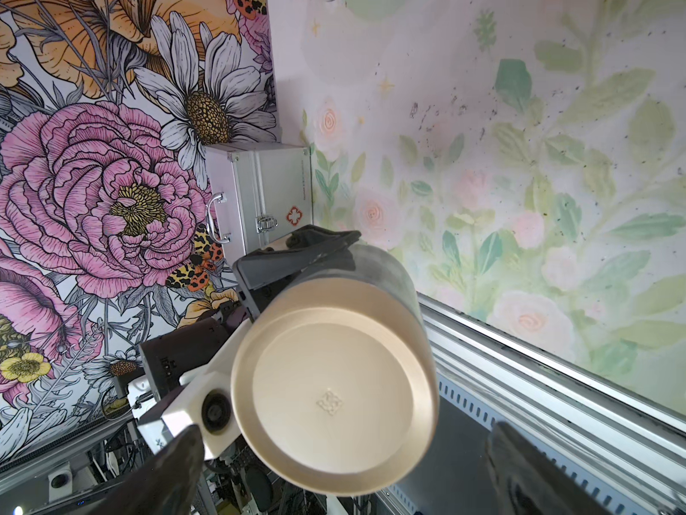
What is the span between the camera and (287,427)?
0.364ft

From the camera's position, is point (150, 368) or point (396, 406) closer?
point (396, 406)

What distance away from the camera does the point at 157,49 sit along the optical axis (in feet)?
1.757

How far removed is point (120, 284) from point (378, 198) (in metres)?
0.549

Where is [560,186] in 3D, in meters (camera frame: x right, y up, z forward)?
(0.214, 0.065, 0.282)

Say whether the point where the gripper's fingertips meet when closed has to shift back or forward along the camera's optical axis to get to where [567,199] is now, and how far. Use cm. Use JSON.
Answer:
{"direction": "forward", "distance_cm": 18.8}

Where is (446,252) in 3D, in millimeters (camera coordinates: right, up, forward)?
(144, 5, 397)

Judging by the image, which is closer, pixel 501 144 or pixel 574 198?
pixel 574 198

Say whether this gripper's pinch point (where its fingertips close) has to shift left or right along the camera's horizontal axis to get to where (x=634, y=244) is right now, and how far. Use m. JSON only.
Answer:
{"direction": "right", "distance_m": 0.256}

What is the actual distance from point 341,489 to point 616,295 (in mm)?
309

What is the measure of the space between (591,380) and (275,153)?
544 millimetres

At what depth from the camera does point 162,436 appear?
0.499 ft

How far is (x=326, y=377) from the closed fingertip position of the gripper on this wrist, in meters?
0.019

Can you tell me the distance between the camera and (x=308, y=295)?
0.106 m

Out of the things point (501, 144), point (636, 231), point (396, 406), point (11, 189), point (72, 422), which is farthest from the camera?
point (72, 422)

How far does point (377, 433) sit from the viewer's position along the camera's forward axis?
10.3 centimetres

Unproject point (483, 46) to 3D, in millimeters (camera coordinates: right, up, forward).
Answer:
(147, 204, 306)

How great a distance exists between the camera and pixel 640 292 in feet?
0.837

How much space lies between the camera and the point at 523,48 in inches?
11.04

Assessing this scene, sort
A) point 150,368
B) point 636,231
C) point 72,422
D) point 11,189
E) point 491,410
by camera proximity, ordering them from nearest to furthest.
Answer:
point 150,368, point 636,231, point 491,410, point 11,189, point 72,422

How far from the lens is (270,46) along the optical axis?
64.4cm

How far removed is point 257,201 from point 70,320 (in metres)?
0.425

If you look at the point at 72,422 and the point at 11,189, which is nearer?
the point at 11,189

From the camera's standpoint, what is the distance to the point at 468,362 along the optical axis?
0.415 meters

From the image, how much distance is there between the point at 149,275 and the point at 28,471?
16.51 inches

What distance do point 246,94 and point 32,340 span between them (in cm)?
60.5

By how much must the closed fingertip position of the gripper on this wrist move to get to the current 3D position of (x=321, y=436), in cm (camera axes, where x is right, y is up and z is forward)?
(-1.0, -1.0, 1.6)
